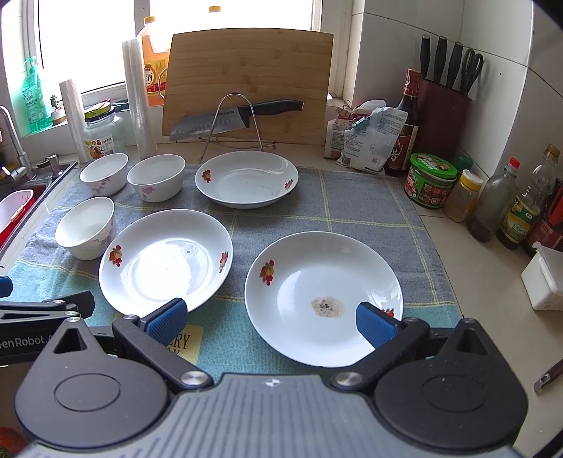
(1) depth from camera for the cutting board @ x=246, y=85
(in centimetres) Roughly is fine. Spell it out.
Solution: forty-six centimetres
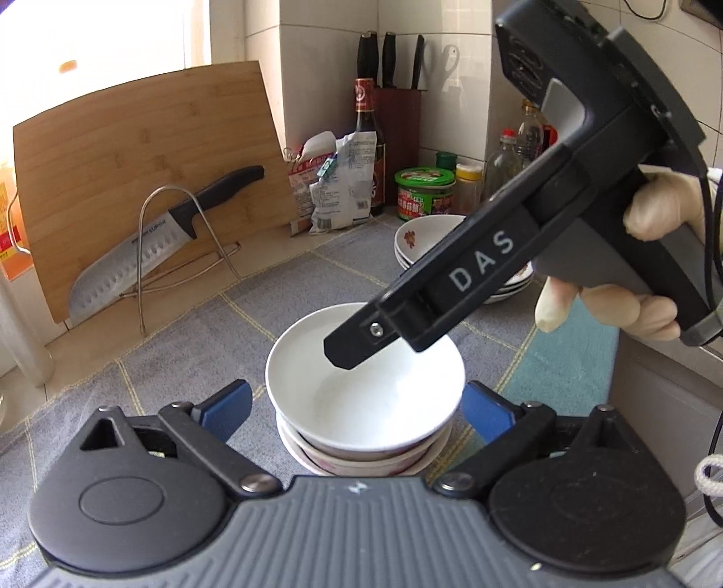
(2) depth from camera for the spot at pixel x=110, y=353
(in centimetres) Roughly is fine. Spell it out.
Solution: thirty-one centimetres
